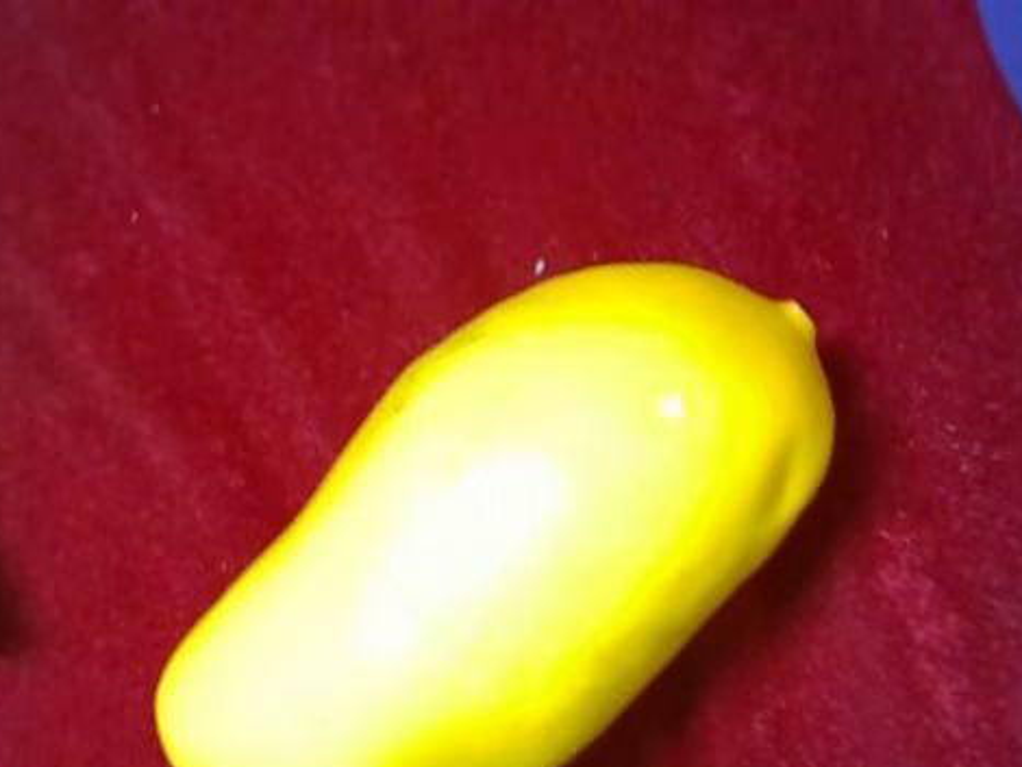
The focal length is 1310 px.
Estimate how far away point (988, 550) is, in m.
0.228
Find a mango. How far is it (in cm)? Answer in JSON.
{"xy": [581, 468], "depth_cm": 18.1}
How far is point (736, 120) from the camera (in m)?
0.225
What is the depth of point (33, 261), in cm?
24.0
